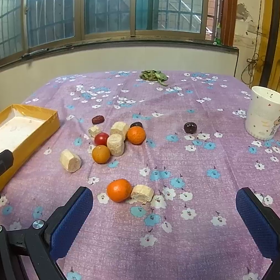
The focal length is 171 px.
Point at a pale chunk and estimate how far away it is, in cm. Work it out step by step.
Pixel: (142, 194)
Edges: (131, 192), (153, 195)
Size in the image = √((153 − 131)² + (195 − 192)²) = 22 px
Physical size ≈ 2.9 cm
Distance = focal length × physical size / size in the image = 171 × 2.9 / 22 = 22.5 cm
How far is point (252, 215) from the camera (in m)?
0.080
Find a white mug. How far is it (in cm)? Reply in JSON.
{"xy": [265, 115], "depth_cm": 31.5}
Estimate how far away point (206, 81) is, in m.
0.659
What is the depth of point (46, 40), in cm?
121.2
